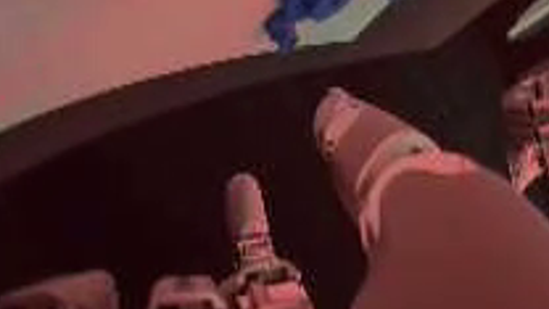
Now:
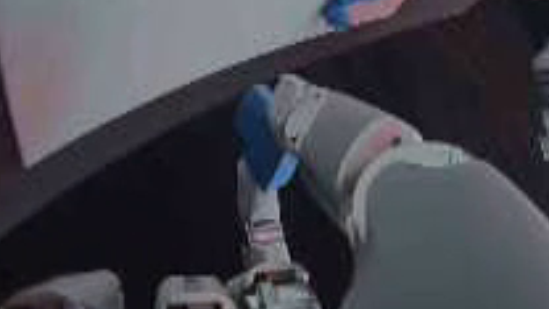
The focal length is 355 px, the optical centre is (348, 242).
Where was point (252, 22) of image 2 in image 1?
[173, 30]
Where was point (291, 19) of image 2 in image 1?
[225, 31]
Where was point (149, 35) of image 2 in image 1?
[35, 38]
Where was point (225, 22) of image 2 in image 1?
[136, 28]
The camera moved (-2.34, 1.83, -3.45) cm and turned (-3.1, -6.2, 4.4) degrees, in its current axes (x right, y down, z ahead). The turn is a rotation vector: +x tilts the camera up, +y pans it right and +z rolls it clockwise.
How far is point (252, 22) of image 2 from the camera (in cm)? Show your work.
Same point in image 1: (173, 30)
Lens distortion: too large to triangulate
Depth ≈ 21.0 cm
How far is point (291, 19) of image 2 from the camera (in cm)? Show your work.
Same point in image 1: (225, 31)
Lens distortion: too large to triangulate
Depth ≈ 24.5 cm
